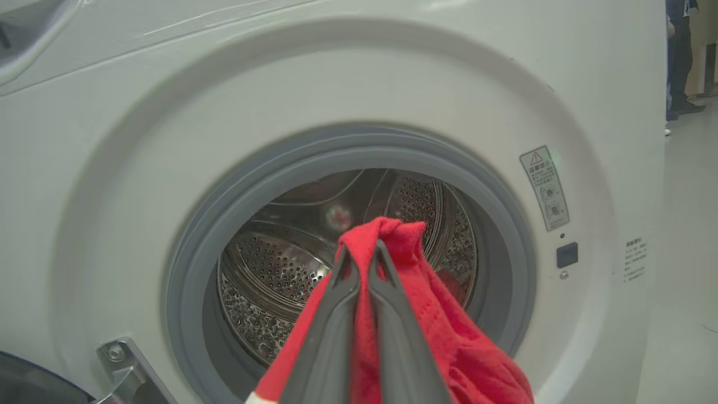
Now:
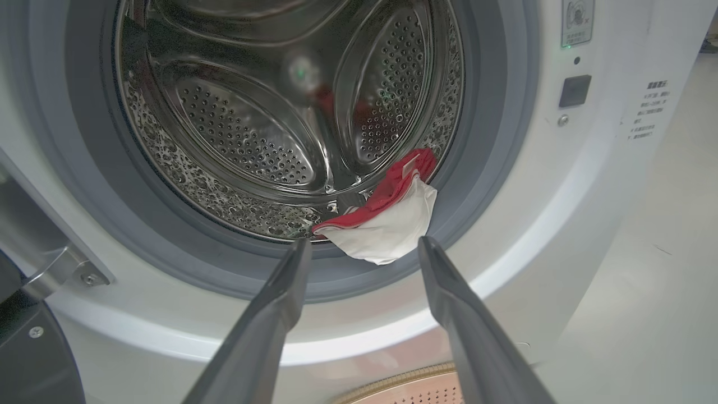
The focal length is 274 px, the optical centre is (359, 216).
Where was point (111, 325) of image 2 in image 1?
out of view
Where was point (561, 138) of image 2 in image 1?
[567, 288]
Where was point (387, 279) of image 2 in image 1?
out of view
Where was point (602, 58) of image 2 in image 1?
[581, 231]
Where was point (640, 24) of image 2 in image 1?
[605, 206]
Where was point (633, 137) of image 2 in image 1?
[627, 280]
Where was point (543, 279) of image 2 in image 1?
out of view
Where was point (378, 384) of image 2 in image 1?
out of view
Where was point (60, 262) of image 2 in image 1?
out of view
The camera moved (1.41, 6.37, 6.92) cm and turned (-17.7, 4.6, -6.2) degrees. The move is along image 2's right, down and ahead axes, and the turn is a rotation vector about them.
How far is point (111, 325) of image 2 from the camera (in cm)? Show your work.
Same point in image 1: out of view, so can't triangulate
Estimated depth ≈ 22.0 cm
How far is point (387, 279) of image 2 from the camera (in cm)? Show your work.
Same point in image 1: out of view, so can't triangulate
Estimated depth ≈ 26.4 cm
